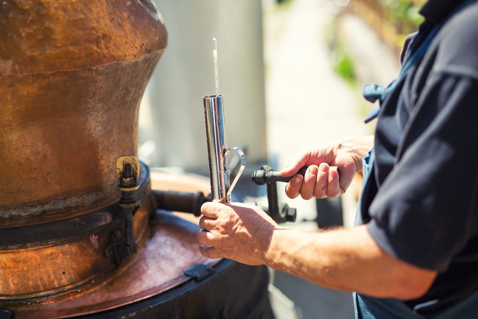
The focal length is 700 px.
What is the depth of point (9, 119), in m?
0.96
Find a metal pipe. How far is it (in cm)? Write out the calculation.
Location: (219, 150)
Edges: (212, 95), (226, 201)
Span in pixels = √((226 − 212)² + (201 − 95)²) = 107 px
Real span ≈ 15.2 cm
Distance = focal length × real span / span in pixels = 700 × 15.2 / 107 = 99.4 cm
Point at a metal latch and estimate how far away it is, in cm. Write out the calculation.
Location: (198, 271)
Edges: (184, 273), (214, 270)
Span in pixels = √((214 − 184)² + (273 − 270)²) = 30 px
Real span ≈ 4.8 cm
Distance = focal length × real span / span in pixels = 700 × 4.8 / 30 = 112.0 cm
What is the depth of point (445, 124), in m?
0.77
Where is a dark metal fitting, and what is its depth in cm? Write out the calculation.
Location: (126, 209)
Edges: (120, 263), (130, 156)
Span in pixels = √((130 − 120)² + (263 − 156)²) = 107 px
Real span ≈ 16.4 cm
Distance = focal length × real span / span in pixels = 700 × 16.4 / 107 = 107.3 cm
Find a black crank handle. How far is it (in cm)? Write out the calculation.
Location: (275, 175)
Edges: (253, 178), (337, 168)
Span in pixels = √((337 − 253)² + (178 − 168)²) = 85 px
Real span ≈ 12.9 cm
Distance = focal length × real span / span in pixels = 700 × 12.9 / 85 = 106.2 cm
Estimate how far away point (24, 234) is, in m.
1.01
